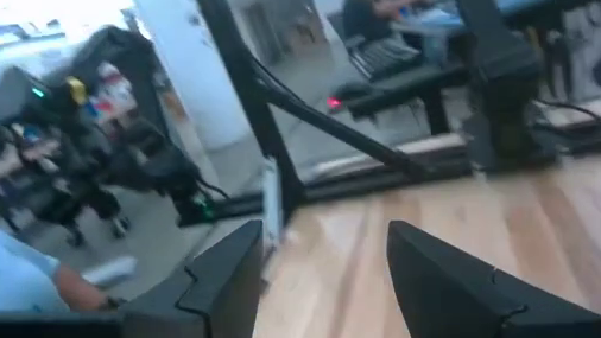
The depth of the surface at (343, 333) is 39.9 cm.
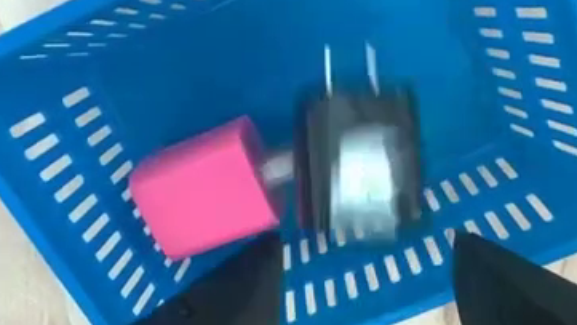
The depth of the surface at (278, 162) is 16.9 cm.
